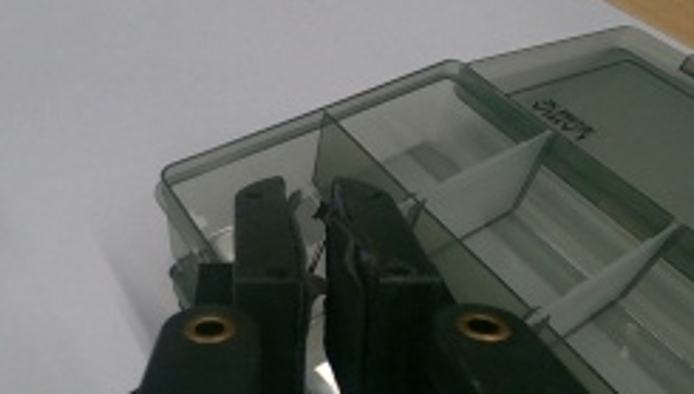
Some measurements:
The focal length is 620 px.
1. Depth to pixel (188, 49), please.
It's about 0.301 m away.
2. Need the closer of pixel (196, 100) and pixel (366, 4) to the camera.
Pixel (196, 100) is closest.
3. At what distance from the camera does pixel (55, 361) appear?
0.183 m or so.
